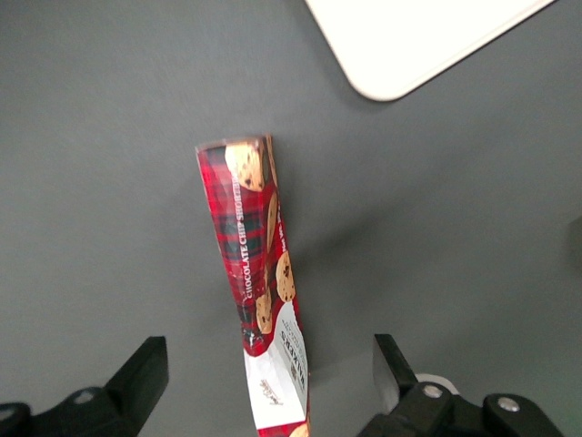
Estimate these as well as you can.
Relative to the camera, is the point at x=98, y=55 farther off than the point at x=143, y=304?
No.
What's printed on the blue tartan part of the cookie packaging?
The tartan is red rather than blue, and it has cookies and white lettering printed on it.
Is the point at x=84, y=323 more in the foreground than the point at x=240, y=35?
No.
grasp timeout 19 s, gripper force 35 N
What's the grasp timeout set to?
19 s
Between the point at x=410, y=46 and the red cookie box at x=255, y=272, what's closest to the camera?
The red cookie box.
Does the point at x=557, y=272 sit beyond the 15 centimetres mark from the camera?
Yes.
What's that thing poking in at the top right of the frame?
It's the rounded corner of a flat, white, board-like object.
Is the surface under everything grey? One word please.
Yes
